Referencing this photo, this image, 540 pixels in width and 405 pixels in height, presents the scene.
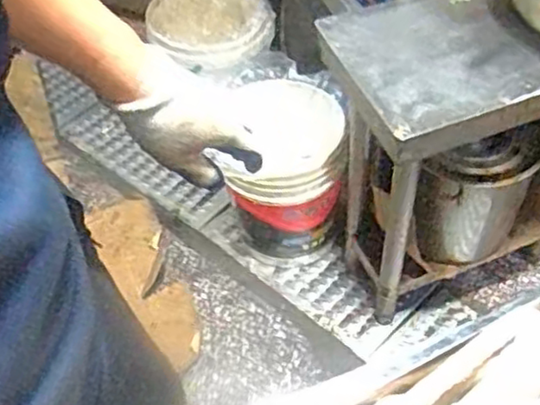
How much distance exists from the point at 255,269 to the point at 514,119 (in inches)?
31.33

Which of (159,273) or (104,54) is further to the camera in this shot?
(159,273)

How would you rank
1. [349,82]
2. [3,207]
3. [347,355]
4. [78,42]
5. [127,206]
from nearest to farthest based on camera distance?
[3,207], [78,42], [349,82], [347,355], [127,206]

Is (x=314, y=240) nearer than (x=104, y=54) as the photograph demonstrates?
No

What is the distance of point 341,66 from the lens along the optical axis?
1.138 m

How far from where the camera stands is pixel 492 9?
1.196 metres

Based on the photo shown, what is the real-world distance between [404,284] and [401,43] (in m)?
0.555

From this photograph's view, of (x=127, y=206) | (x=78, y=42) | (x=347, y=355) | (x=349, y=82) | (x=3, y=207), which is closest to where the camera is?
(x=3, y=207)

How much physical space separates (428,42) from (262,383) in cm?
79.9

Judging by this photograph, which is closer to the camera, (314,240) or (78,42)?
(78,42)

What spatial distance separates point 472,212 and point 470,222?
0.078ft

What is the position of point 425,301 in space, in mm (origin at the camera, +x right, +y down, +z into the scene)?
(372, 236, 1555)

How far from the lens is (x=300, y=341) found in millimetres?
1529

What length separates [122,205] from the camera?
5.741ft

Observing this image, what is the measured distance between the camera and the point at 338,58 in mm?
1136

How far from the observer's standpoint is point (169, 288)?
1622mm

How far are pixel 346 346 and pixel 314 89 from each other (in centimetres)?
59.2

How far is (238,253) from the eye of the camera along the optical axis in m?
1.715

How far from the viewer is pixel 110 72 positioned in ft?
1.849

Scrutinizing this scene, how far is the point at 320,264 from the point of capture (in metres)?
1.672

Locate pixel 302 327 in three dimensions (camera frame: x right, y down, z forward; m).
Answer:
(0.076, 0.296, 1.559)

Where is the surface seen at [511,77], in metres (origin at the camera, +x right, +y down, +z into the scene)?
(0.400, -0.207, 1.100)

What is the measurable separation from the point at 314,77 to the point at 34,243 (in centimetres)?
125.1
